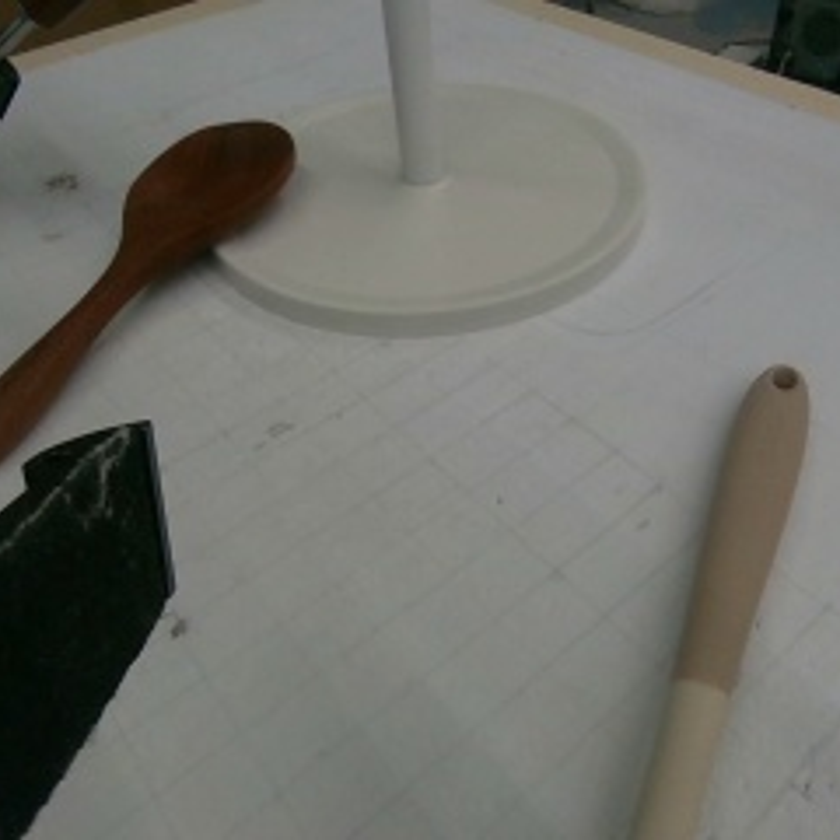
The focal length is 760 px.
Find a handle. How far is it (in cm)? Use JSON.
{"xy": [761, 460], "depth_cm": 22.8}
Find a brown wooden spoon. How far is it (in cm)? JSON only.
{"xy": [204, 187], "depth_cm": 35.3}
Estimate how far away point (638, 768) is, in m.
0.18
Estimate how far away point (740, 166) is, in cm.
37.6
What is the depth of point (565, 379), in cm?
27.9
